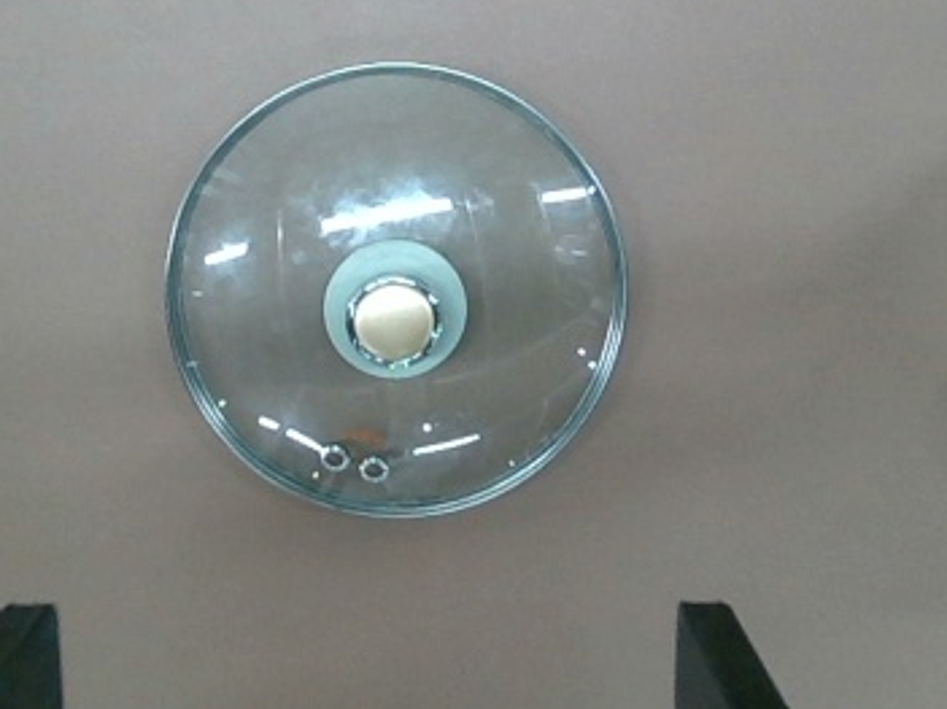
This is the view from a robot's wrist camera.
Input: How far are the fingers' ends from the lid at column 395, row 268?
Output: approx 36.6 cm
